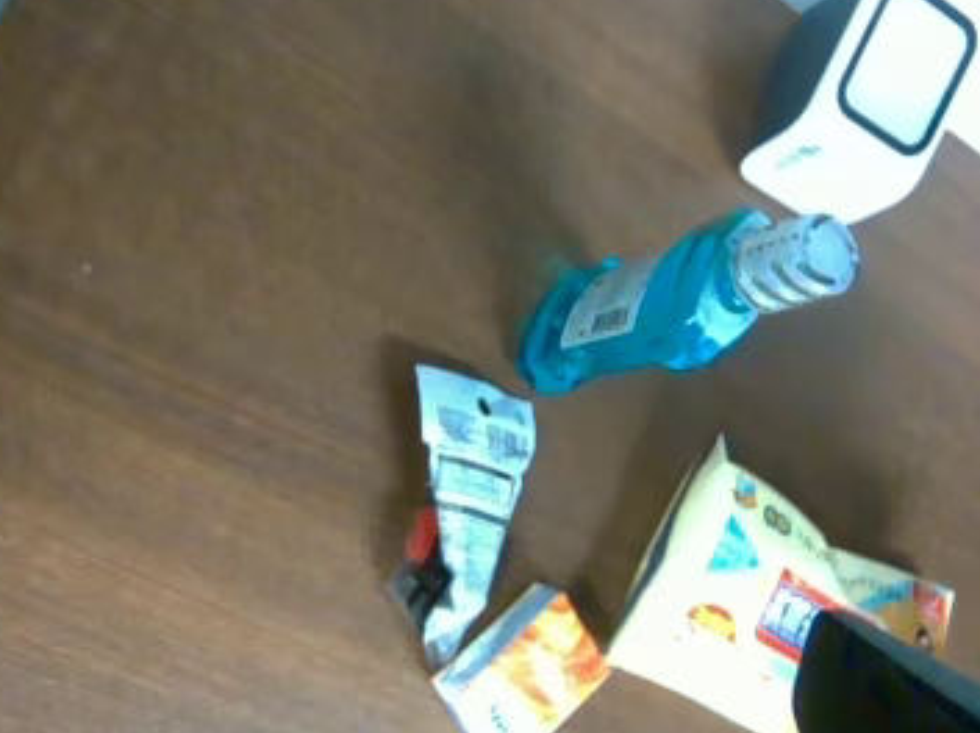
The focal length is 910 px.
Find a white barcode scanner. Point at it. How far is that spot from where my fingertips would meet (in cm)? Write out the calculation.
Where the fingertips would meet: pixel (351, 667), depth ~ 9.5 cm
White barcode scanner: pixel (878, 45), depth ~ 49.7 cm
Forward = object depth - fingertip depth = 49.7 - 9.5 = 40.2 cm
Right of the fingertips ~ 28.9 cm
Down from the fingertips ~ -20.2 cm
Total distance = sqrt(forward**2 + right**2 + down**2) = sqrt(40.2**2 + 28.9**2 + (-20.2)**2) = 53.5 cm
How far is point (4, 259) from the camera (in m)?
0.383
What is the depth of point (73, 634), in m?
0.373
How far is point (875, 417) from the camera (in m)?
0.563
